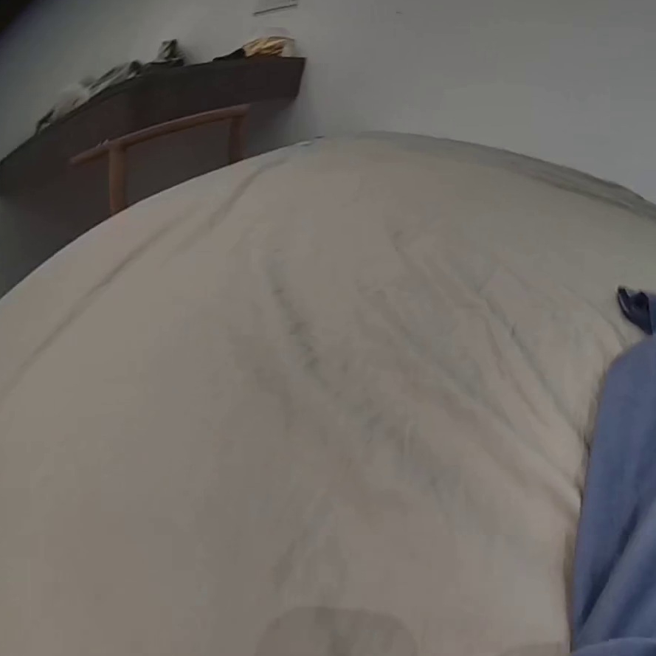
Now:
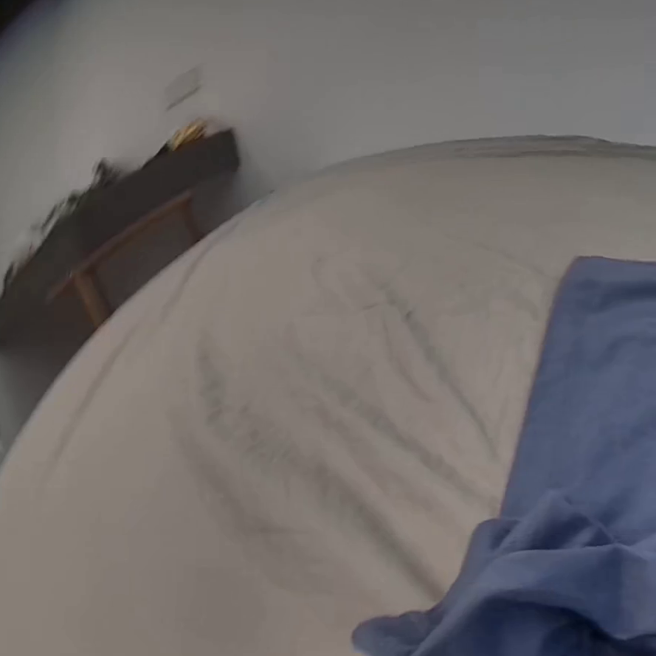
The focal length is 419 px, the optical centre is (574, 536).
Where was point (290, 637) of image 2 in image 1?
[334, 597]
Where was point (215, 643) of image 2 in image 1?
[251, 590]
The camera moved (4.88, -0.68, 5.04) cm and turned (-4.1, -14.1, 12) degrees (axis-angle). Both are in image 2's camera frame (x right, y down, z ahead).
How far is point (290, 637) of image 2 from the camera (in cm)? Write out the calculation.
Match in image 1: (334, 597)
Lens distortion: too large to triangulate
Estimated depth ≈ 12.5 cm
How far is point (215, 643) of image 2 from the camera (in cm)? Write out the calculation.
Match in image 1: (251, 590)
Lens distortion: too large to triangulate
Estimated depth ≈ 12.0 cm
